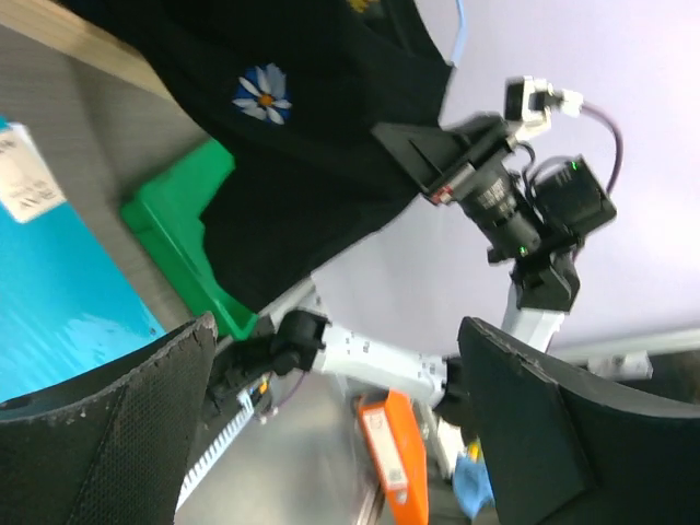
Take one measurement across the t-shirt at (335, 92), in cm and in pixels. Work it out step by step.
Physical size ≈ 25.5 cm
Edges: (218, 140), (438, 51)
Apparent size = √((438 − 218)² + (140 − 51)²) = 237 px
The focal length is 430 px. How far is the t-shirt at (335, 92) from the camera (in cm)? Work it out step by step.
Depth = focal length × physical size ÷ apparent size = 430 × 25.5 ÷ 237 = 46.3 cm
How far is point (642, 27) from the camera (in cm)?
65.9
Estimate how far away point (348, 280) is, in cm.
94.6
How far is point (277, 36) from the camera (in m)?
0.397
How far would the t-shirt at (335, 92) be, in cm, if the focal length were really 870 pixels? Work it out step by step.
Depth = focal length × physical size ÷ apparent size = 870 × 25.5 ÷ 237 = 93.6 cm
